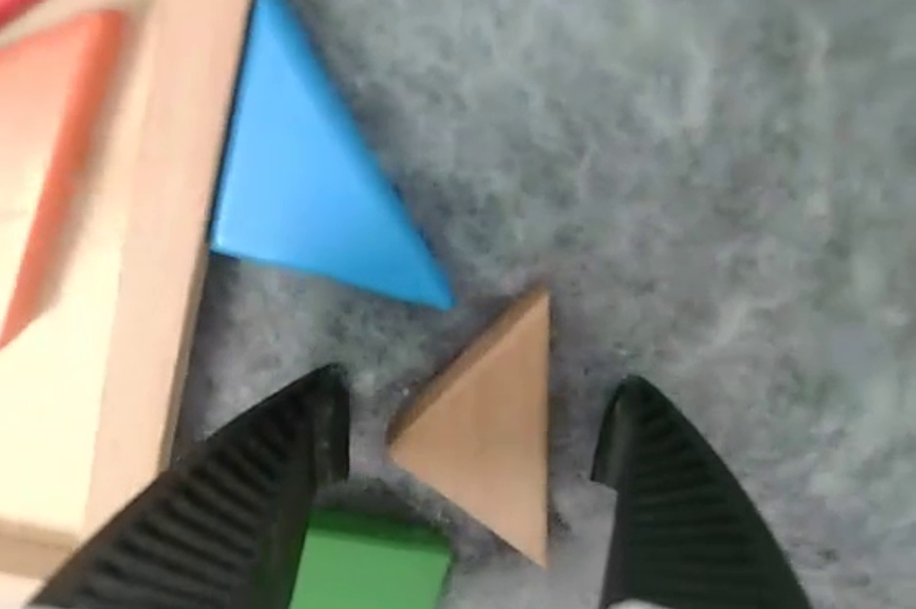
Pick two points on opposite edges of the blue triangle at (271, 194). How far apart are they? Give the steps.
Real span ≈ 2.4 cm
Opposite edges: (211, 228), (364, 142)
Span in pixels = √((364 − 211)² + (228 − 142)²) = 176 px
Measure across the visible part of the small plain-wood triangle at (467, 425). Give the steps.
Real span ≈ 2.3 cm
Opposite edges: (392, 425), (547, 426)
Span in pixels = √((547 − 392)² + (426 − 425)²) = 155 px
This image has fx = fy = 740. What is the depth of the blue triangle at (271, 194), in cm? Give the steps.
Depth = focal length × real span / span in pixels = 740 × 2.4 / 176 = 10.1 cm
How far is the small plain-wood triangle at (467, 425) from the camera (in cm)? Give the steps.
Depth = focal length × real span / span in pixels = 740 × 2.3 / 155 = 11.0 cm
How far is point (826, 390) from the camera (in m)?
0.117
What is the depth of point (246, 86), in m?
0.095
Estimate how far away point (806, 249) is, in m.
0.110
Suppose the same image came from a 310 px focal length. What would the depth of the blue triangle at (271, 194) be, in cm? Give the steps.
Depth = focal length × real span / span in pixels = 310 × 2.4 / 176 = 4.2 cm
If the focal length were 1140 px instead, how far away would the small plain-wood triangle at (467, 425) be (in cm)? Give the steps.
Depth = focal length × real span / span in pixels = 1140 × 2.3 / 155 = 16.9 cm
